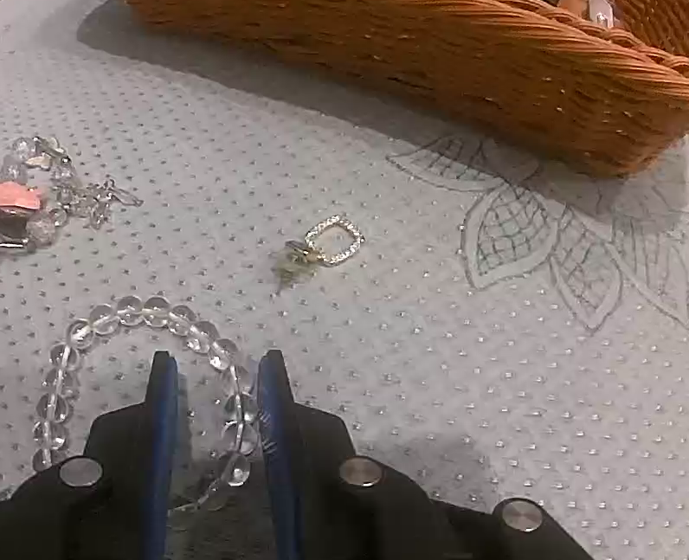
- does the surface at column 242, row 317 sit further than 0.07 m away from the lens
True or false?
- true
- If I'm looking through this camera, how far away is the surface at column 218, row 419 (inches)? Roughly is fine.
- Approximately 5 in.
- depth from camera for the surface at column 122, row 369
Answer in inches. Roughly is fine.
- The surface at column 122, row 369 sits about 5 in away.
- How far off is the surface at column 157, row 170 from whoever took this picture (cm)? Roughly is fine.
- 17 cm, roughly.
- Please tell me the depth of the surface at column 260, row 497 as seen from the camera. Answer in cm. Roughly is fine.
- It's roughly 11 cm from the lens.
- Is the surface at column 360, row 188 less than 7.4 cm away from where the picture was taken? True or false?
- false
